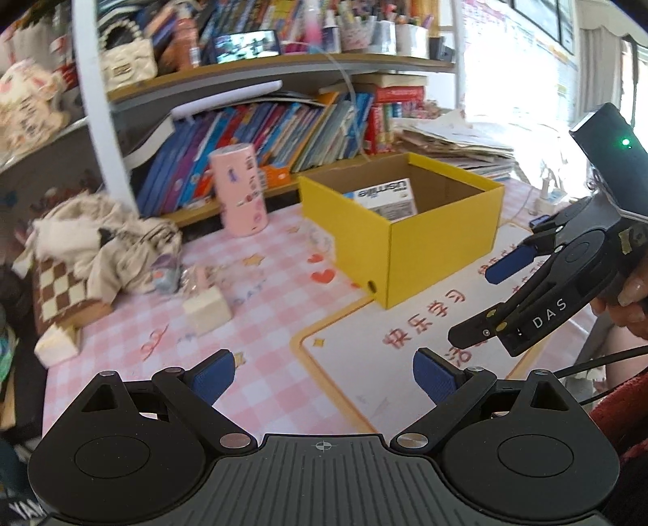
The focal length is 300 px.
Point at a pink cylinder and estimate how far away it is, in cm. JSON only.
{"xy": [239, 189], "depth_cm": 49.6}
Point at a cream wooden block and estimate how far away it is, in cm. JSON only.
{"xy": [207, 310], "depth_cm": 34.5}
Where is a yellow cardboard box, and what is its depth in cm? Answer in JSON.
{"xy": [442, 239], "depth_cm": 35.1}
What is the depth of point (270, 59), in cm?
47.6
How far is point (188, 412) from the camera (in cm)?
6.8
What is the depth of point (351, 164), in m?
0.744
